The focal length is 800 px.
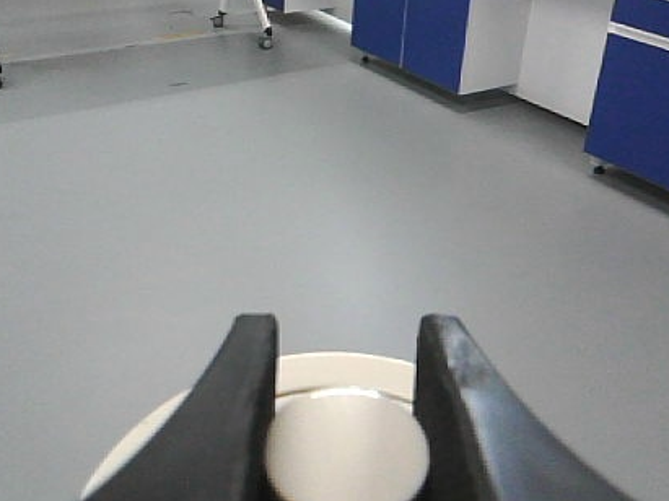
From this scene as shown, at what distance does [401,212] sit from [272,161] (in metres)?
0.533

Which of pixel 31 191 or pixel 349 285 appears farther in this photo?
pixel 31 191

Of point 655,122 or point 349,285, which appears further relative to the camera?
point 655,122

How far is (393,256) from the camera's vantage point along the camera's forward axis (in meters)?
2.236

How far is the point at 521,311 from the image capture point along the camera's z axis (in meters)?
2.027

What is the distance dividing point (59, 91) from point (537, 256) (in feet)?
6.671

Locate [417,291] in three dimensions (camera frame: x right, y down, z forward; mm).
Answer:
(214, 105, 2080)

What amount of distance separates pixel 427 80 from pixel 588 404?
2.139 metres

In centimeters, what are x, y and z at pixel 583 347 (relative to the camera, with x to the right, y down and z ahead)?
(58.3, 22.4, 191.2)

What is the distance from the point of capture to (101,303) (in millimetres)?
1983

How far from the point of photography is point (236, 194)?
2514 millimetres

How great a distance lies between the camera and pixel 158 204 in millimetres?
2438

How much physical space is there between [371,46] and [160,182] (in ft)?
4.802

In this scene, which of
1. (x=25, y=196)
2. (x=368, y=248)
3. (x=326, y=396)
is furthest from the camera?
(x=25, y=196)

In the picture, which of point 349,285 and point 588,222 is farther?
point 588,222

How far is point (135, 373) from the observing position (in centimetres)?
176.3

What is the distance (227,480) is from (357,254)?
215.0 cm

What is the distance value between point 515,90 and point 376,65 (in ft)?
2.286

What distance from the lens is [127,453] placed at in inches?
9.27

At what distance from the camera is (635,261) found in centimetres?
227.3

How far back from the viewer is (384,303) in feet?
6.660

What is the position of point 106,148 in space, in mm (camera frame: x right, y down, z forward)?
(-782, -352, 2768)

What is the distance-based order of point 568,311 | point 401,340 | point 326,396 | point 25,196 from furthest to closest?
point 25,196 > point 568,311 > point 401,340 > point 326,396
